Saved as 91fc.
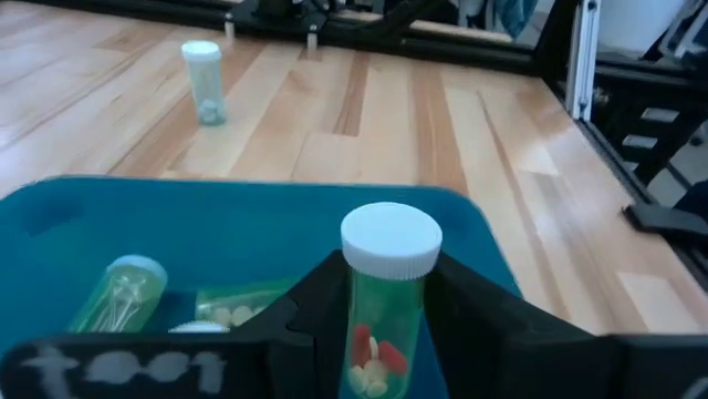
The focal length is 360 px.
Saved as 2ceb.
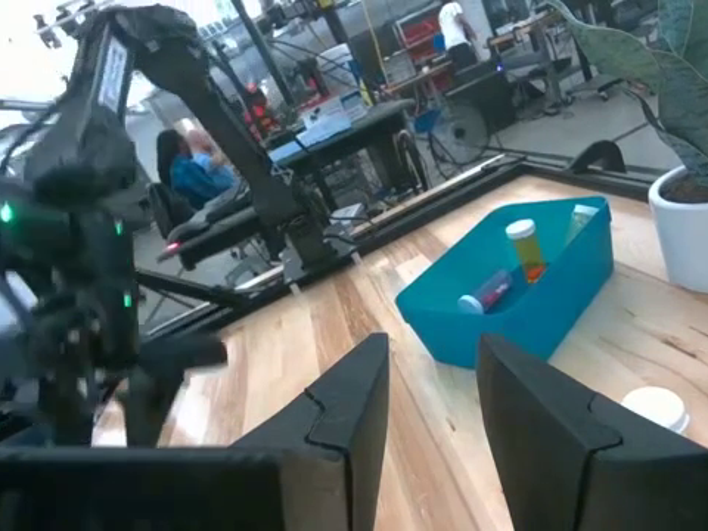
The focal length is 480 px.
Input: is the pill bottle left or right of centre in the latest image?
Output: right
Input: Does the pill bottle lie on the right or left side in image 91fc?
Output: left
